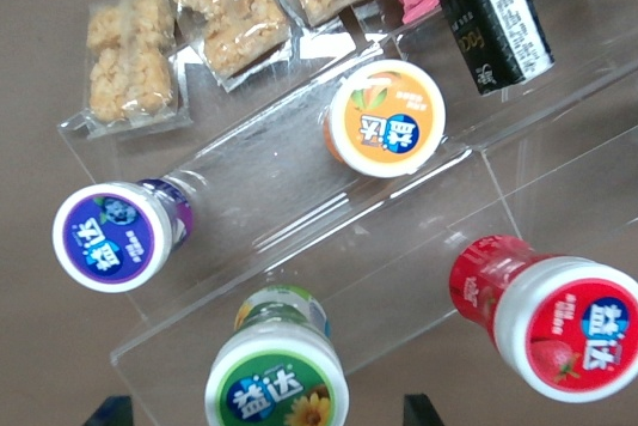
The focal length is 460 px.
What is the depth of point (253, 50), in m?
0.326
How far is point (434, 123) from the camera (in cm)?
22.0
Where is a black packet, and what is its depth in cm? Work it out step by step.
Position in the image: (485, 1)
Edges: (453, 33), (531, 3)
Apparent size = √((531 − 453)² + (33 − 3)²) = 84 px
Actual size ≈ 4.6 cm
Depth = focal length × actual size ÷ apparent size = 460 × 4.6 ÷ 84 = 25.2 cm
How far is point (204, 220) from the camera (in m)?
0.392
